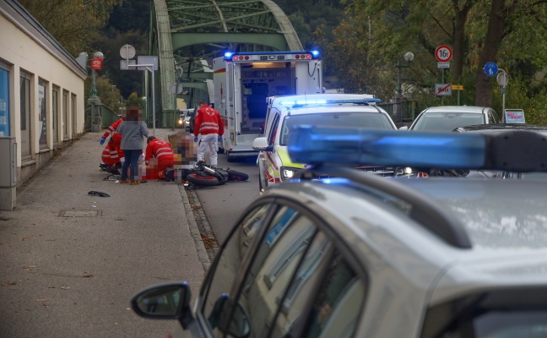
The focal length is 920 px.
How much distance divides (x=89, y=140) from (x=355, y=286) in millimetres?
33065

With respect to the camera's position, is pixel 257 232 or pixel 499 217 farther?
pixel 257 232

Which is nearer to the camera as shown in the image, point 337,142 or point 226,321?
point 337,142

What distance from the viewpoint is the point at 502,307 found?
1.69m

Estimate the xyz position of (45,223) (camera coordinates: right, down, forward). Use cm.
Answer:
(-322, 77, 1291)

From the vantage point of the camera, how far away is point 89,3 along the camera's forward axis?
46875 millimetres

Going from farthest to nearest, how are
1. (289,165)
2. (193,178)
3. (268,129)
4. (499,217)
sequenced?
(193,178)
(268,129)
(289,165)
(499,217)

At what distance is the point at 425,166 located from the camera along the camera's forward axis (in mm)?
2443

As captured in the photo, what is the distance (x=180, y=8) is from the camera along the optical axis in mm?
58406

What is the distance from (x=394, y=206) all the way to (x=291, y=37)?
49.3 meters

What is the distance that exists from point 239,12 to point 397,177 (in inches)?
2333

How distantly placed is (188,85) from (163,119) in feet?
40.3

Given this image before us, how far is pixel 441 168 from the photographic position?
8.03ft

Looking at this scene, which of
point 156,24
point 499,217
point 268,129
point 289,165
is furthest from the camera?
point 156,24

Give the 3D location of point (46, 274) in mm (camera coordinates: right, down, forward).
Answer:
(-2289, 1061, 9250)

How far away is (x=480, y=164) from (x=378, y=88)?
62.5 metres

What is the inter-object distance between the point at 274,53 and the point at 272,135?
1175cm

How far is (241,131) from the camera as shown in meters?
25.7

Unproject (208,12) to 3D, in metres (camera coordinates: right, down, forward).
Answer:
(-4.47, -10.69, 62.56)

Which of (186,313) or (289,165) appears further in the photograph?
(289,165)

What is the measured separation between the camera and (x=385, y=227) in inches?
78.4

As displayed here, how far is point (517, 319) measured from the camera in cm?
175

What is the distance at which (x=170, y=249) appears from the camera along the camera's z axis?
35.9 feet
